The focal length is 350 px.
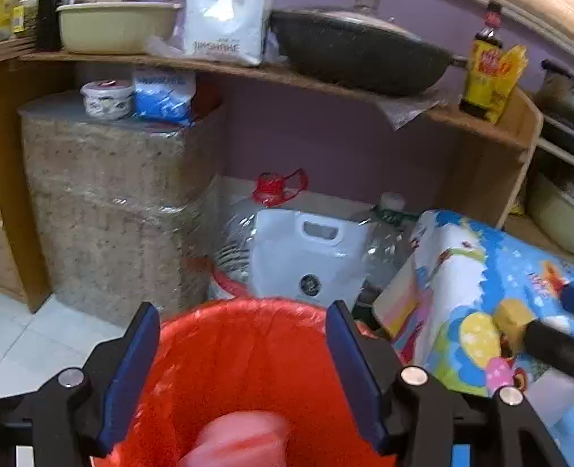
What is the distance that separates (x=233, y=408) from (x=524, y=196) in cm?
77.6

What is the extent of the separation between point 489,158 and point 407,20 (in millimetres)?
361

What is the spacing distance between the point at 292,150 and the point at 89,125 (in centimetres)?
49.7

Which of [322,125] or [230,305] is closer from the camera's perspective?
[230,305]

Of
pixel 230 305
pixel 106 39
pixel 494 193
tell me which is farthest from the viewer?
pixel 494 193

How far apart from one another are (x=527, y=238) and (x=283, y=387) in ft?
1.986

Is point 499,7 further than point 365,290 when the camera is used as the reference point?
No

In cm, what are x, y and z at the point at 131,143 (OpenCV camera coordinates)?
(-27.0, -15.9, 55.6)

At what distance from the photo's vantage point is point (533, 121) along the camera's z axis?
1.608ft

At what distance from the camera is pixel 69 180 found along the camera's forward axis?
0.605 m

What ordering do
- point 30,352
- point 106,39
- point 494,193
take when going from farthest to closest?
point 30,352 > point 494,193 > point 106,39

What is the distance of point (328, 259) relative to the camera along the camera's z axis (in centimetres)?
71.0

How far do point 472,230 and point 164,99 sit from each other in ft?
1.898

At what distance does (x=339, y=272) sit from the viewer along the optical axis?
2.344ft

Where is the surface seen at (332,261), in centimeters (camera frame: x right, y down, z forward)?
(9.3, 5.6, 70.9)

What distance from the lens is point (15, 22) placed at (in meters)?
0.464

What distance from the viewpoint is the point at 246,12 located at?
468 mm

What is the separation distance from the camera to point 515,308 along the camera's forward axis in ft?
1.121

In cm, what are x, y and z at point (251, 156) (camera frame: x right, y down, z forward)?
(-8.9, -19.7, 88.7)

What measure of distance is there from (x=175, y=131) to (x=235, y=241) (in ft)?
1.154

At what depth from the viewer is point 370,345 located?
0.310 feet

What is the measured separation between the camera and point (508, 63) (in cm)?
57.3

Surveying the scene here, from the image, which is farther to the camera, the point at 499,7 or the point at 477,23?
the point at 477,23
